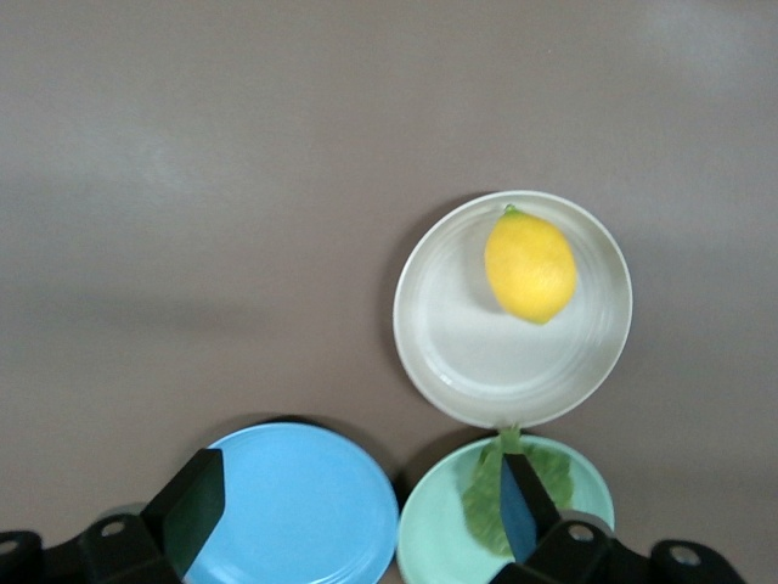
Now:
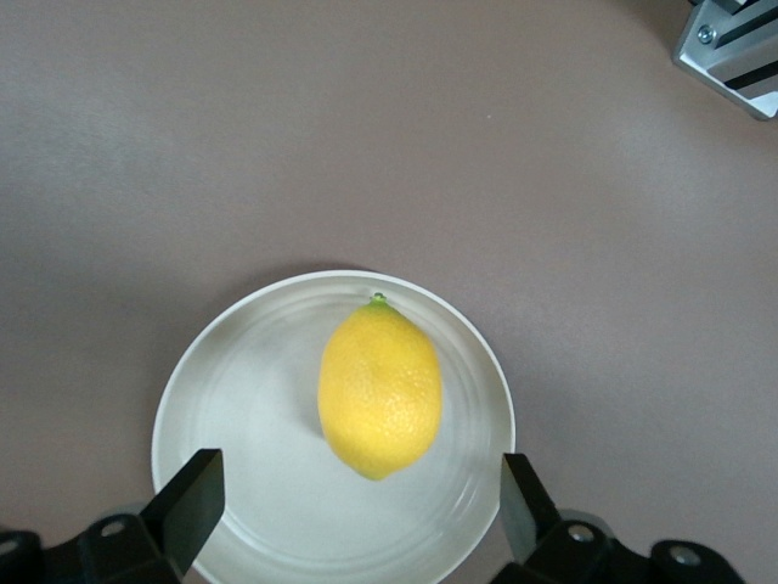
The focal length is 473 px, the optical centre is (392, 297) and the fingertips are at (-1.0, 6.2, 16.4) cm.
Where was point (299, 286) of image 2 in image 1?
[454, 217]
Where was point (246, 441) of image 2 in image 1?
[446, 328]
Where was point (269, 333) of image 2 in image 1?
[440, 256]
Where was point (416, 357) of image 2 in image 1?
[551, 236]
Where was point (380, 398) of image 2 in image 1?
[536, 268]
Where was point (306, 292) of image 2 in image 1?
[458, 220]
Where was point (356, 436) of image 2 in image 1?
[527, 296]
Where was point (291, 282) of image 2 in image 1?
[449, 217]
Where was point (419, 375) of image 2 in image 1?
[556, 246]
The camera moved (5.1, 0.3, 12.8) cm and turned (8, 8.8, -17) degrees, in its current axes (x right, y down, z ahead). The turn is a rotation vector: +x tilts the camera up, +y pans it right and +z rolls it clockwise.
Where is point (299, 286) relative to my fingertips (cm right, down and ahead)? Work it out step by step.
In image 1: (454, 217)
Lens distortion: small
With the camera's turn undone = (454, 217) rotated by (-8, -8.8, 17) degrees = (392, 294)
Parallax in x = 392 - 299 = 93 px
Pixels from centre = 392 - 392 = 0 px
Depth = (focal length * move right - pixels from centre * move ahead) / parallax = (473 * 5.1 - 0 * 12.8) / 93 = (2412.3 - 0) / 93 = 2412.3 / 93 = 25.9 cm
Right of the camera = (x - centre x) * depth / focal length = (299 - 392) * 25.9 / 473 = -5.1 cm
Down from the camera = (y - centre y) * depth / focal length = (286 - 297) * 25.9 / 473 = -0.6 cm
Offset = (right, down, depth) - fingertips = (-5.1, -0.6, 25.9) - (-1.0, 6.2, 16.4) = (-4.1, -6.8, 9.5) cm
Between the fingers? no
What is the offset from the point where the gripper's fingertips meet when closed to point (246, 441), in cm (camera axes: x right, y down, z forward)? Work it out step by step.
In image 1: (446, 328)
Lens distortion: small
With the camera's turn undone = (446, 328) rotated by (-8, -8.8, 17) degrees = (353, 398)
Parallax in x = 353 - 246 = 107 px
Pixels from centre = 353 - 392 = -39 px
Depth = (focal length * move right - pixels from centre * move ahead) / parallax = (473 * 5.1 - (-39) * 12.8) / 107 = (2412.3 - (-499.2)) / 107 = 2911.5 / 107 = 27.2 cm
Right of the camera = (x - centre x) * depth / focal length = (246 - 392) * 27.2 / 473 = -8.4 cm
Down from the camera = (y - centre y) * depth / focal length = (441 - 297) * 27.2 / 473 = 8.3 cm
Offset = (right, down, depth) - fingertips = (-8.4, 8.3, 27.2) - (-1.0, 6.2, 16.4) = (-7.4, 2.1, 10.8) cm
Between the fingers? no
